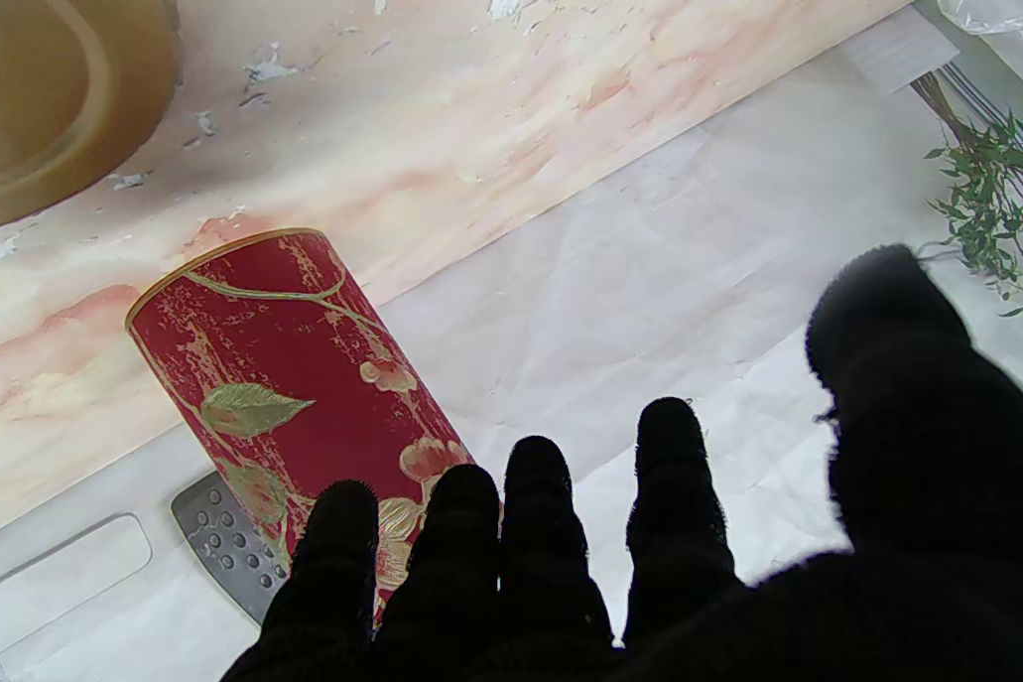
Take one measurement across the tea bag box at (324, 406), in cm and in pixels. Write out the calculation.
True size ≈ 9.5 cm
Edge pixels: (222, 475), (403, 354)
Apparent size = sqrt((403 - 222)^2 + (475 - 354)^2) = 218 px
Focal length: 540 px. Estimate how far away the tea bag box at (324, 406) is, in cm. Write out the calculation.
Distance = focal length * true size / apparent size = 540 * 9.5 / 218 = 23.5 cm
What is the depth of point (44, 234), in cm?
15.8
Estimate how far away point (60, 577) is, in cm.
38.2
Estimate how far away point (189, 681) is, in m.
0.388
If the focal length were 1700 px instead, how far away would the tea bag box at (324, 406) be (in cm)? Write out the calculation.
Distance = focal length * true size / apparent size = 1700 * 9.5 / 218 = 74.1 cm
